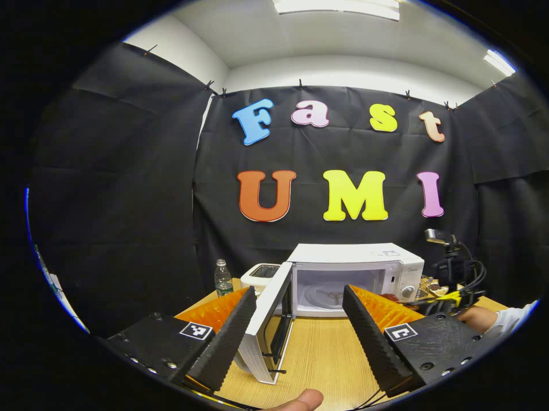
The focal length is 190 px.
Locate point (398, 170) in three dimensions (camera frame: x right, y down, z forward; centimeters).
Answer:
(63.7, -21.4, 77.3)

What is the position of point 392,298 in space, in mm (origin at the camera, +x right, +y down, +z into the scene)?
(307, 292, 358)

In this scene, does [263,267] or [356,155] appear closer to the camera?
[263,267]

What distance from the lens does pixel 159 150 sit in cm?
71.2

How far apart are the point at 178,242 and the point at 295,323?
66.5 cm

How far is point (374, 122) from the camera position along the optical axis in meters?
0.830

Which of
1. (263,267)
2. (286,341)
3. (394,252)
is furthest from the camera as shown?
(263,267)

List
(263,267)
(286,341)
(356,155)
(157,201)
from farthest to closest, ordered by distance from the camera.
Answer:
(356,155), (157,201), (263,267), (286,341)

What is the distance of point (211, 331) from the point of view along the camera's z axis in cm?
6.9

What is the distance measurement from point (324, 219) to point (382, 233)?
0.300 metres

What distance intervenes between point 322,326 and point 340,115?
1120 mm

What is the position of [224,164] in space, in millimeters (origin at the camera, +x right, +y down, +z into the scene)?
(-274, -246, 937)

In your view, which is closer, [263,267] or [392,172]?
[263,267]

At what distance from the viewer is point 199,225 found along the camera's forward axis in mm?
900

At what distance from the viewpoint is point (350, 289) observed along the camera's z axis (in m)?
0.126

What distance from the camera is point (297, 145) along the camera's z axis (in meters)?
0.906

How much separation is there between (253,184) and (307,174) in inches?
10.99

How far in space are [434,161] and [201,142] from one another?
1352mm

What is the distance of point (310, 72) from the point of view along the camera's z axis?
946 millimetres

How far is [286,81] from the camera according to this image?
96.7 centimetres

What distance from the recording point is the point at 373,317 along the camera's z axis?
0.262ft

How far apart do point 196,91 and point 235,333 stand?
4.038 ft

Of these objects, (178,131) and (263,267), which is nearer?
(263,267)
